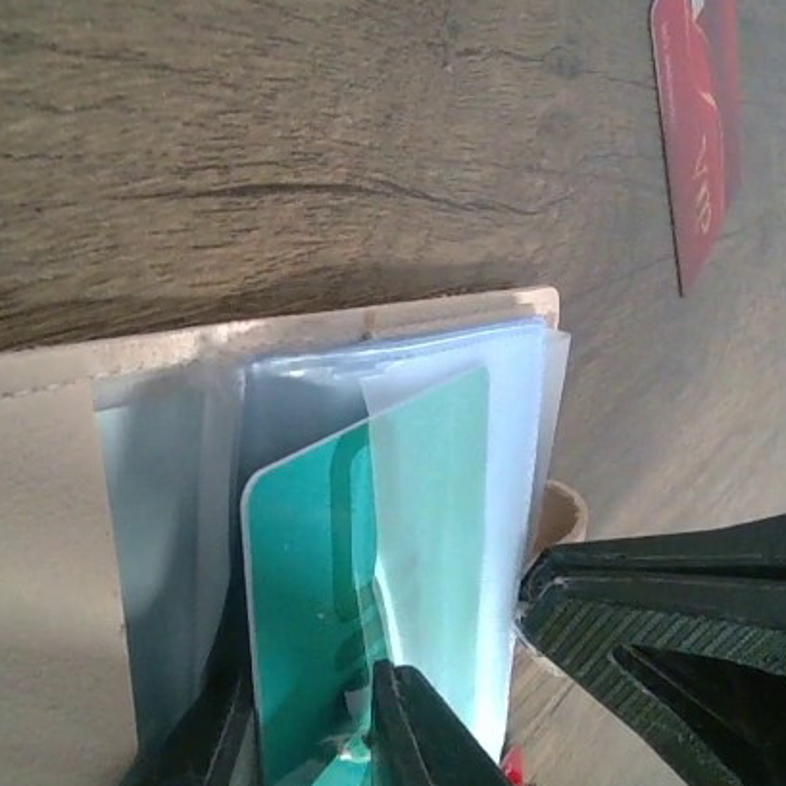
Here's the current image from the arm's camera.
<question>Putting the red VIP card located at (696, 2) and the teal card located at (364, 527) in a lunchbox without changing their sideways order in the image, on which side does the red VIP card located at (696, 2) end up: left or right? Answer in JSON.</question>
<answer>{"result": "right"}</answer>
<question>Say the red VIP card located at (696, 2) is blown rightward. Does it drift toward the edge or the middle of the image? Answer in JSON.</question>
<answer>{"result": "the edge"}</answer>
